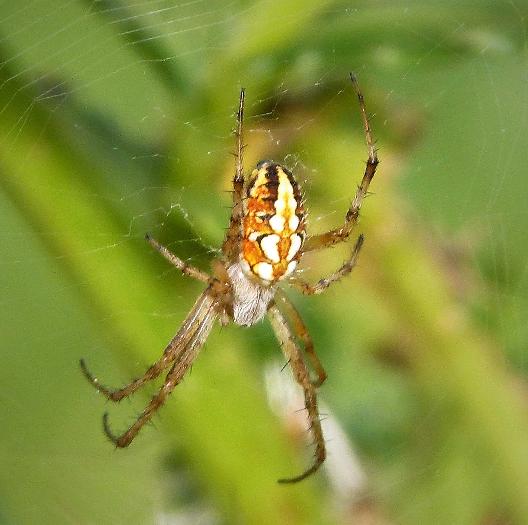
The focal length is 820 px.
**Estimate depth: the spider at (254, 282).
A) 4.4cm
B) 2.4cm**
A

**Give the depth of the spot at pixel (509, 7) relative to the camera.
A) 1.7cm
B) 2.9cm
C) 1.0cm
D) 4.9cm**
D

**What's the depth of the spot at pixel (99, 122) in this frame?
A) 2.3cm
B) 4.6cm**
B

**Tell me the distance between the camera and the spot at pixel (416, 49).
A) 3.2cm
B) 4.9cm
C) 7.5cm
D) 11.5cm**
B

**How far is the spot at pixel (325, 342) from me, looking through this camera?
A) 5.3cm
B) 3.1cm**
A

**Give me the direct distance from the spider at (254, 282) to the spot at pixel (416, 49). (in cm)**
1.7cm.

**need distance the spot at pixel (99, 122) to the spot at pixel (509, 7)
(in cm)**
2.5cm.

